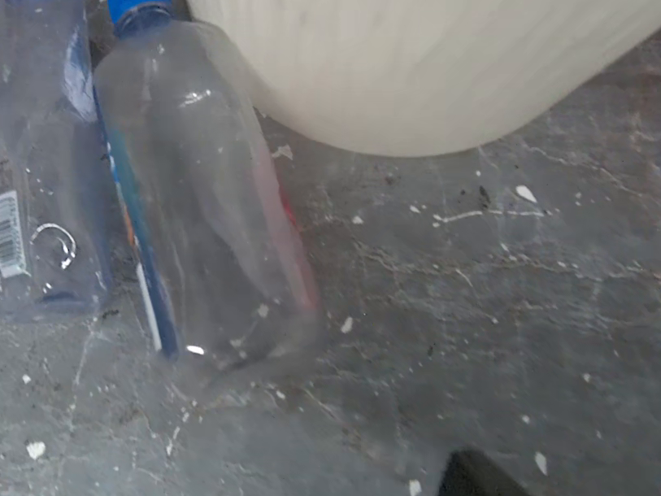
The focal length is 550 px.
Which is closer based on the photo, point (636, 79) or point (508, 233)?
point (508, 233)

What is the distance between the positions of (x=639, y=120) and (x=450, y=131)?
0.354ft

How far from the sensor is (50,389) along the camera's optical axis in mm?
228

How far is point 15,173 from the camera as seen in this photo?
0.192 m

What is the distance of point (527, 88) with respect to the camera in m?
0.213

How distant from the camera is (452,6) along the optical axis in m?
0.155

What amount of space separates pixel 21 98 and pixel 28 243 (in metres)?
0.060

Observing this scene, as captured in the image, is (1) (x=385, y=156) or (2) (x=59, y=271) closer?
(2) (x=59, y=271)

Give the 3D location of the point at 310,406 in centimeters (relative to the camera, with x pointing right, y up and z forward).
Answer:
(-1.1, -6.1, 24.8)

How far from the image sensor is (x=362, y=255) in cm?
26.5

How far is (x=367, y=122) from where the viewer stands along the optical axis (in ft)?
0.776

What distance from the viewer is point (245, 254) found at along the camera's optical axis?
0.195m

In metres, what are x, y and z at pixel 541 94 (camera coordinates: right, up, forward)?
(0.075, 0.055, 0.228)

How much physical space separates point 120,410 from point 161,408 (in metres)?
0.018

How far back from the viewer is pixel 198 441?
0.236 m

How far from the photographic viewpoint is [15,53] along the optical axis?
0.206 m

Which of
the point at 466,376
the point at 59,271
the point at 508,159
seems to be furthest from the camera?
the point at 508,159

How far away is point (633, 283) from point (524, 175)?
2.29 inches

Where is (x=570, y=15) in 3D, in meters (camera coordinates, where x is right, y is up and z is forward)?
(0.063, 0.060, 0.165)

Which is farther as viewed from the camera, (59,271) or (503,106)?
(503,106)

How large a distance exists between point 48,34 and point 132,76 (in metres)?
0.050

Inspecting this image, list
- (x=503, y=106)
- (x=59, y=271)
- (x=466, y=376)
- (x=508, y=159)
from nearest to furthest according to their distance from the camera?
(x=59, y=271) < (x=503, y=106) < (x=466, y=376) < (x=508, y=159)

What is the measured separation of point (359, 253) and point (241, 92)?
0.092 meters
